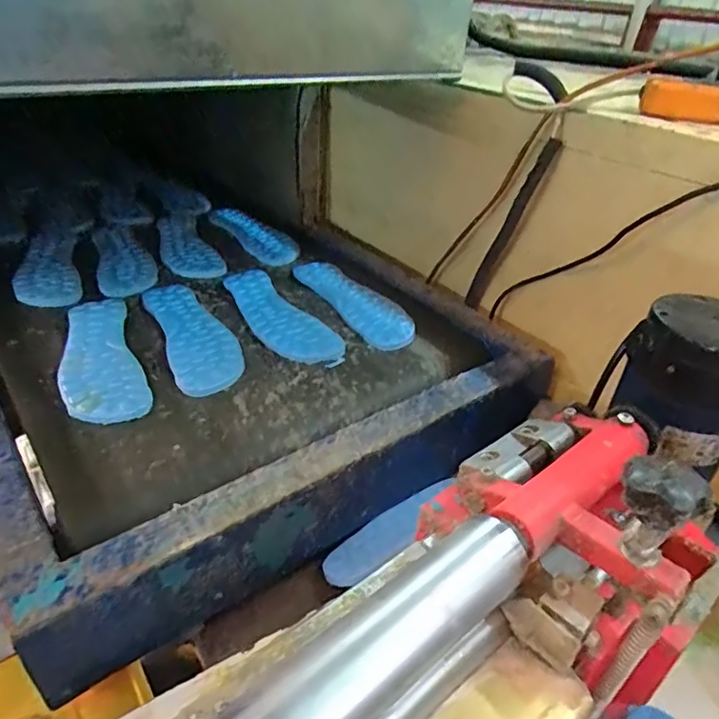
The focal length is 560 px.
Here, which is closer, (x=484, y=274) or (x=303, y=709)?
(x=303, y=709)

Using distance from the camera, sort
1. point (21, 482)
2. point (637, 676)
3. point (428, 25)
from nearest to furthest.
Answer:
point (637, 676) → point (21, 482) → point (428, 25)

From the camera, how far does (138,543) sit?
0.438m

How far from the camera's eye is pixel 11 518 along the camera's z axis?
1.481 feet

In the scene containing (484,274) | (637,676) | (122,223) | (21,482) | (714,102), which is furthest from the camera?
(122,223)

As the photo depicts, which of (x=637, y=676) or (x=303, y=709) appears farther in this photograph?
(x=637, y=676)

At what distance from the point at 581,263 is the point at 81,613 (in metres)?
0.588

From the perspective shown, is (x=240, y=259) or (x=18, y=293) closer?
(x=18, y=293)

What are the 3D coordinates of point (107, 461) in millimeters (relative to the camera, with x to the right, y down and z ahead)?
(-231, 93, 516)

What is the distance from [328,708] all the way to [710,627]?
443 mm

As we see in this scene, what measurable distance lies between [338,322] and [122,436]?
30.6 cm

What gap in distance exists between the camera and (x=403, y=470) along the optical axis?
577mm

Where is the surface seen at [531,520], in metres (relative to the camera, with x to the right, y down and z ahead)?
(0.091, 0.085, 0.292)

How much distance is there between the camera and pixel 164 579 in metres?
0.437

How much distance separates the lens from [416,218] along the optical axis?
883mm

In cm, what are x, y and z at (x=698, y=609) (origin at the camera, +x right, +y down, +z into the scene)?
(18.4, 13.6, 29.7)

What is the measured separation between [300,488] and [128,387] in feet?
0.759

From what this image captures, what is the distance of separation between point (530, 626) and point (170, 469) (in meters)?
0.359

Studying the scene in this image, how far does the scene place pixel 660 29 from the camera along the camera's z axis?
5.369 ft

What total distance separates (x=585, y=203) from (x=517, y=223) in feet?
0.287

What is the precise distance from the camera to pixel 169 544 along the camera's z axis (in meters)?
0.437

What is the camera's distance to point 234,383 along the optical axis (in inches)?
24.54

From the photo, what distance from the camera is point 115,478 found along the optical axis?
0.498 meters
